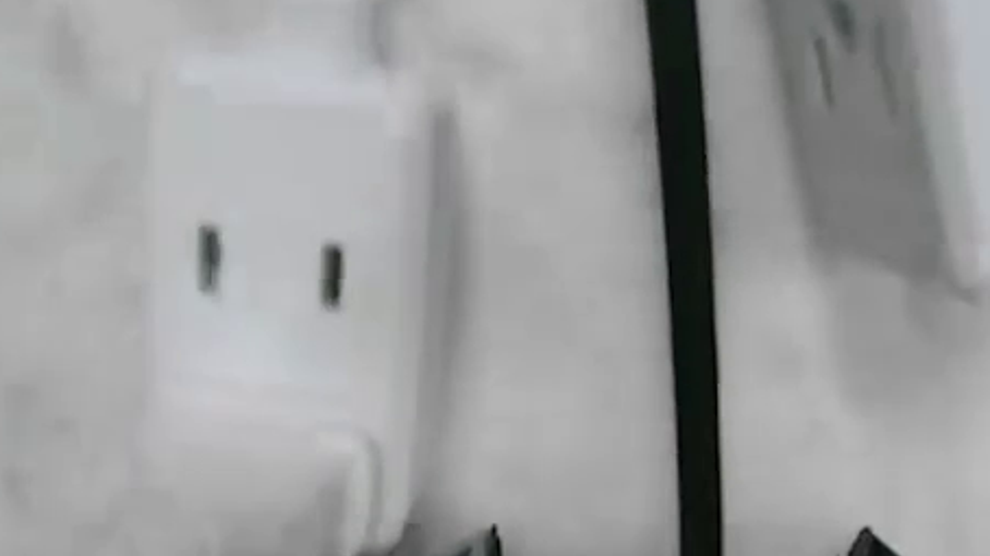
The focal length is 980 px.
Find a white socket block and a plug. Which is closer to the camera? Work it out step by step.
White socket block: at (960, 3), depth ~ 8.2 cm
Plug: at (295, 273), depth ~ 11.1 cm
Comparison: 8.2 < 11.1
Closer to the camera: white socket block
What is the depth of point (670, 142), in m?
0.114
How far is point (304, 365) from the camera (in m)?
0.115
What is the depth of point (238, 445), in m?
0.115
